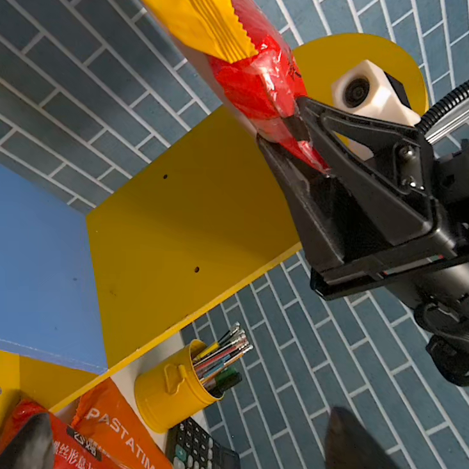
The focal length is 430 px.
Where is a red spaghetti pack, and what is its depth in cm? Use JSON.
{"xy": [264, 86], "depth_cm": 18.1}
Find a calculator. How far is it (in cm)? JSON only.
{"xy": [209, 464], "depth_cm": 70.7}
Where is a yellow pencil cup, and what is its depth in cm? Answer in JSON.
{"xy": [171, 395], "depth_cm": 65.2}
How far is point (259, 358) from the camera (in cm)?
88.1
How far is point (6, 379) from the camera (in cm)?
49.8
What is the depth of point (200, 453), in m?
0.710
